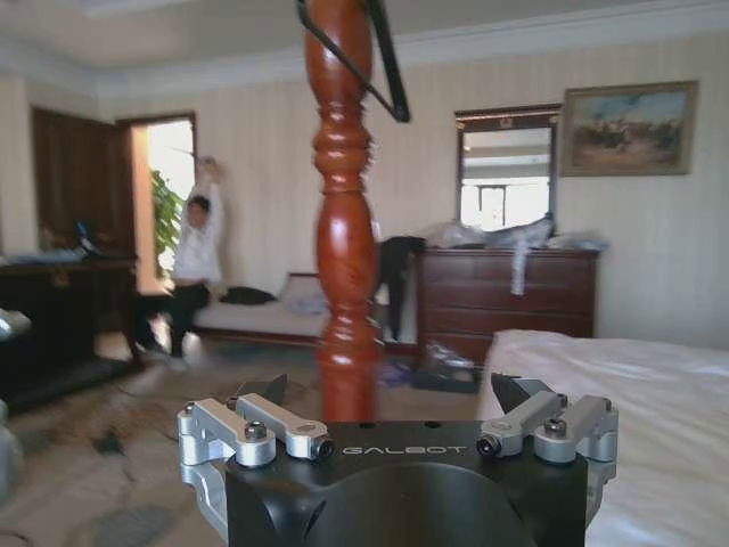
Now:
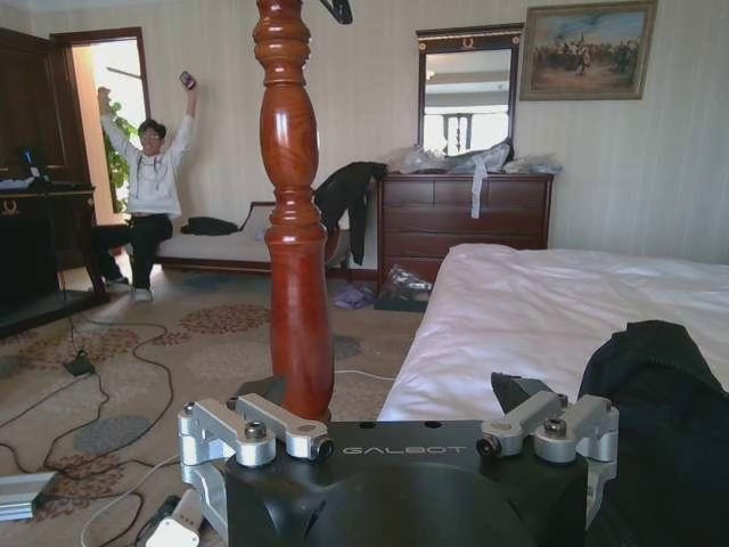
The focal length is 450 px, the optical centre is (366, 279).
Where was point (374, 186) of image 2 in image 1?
[412, 260]
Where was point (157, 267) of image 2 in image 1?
[194, 336]
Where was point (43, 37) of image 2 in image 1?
[107, 121]
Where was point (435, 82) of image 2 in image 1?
[472, 156]
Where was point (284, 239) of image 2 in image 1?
[336, 360]
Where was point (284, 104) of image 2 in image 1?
[342, 214]
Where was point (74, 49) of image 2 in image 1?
[133, 131]
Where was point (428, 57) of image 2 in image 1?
[466, 135]
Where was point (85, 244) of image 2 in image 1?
[126, 312]
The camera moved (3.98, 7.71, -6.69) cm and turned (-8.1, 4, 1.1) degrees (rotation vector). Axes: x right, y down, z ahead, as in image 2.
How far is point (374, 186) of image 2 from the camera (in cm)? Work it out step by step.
In image 1: (412, 260)
Lens distortion: small
Corrected for the turn = (412, 260) rotated by (8.1, -4, -1.1) degrees = (380, 195)
Disparity in y = 195 - 186 = 9 px, too small to triangulate
Depth by eye ≈ 322.2 cm
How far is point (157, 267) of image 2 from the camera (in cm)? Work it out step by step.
In image 1: (194, 336)
Lens distortion: small
Corrected for the turn = (194, 336) rotated by (8.1, -4, -1.1) degrees = (159, 276)
Disparity in y = 276 - 267 = 9 px, too small to triangulate
Depth by eye ≈ 418.5 cm
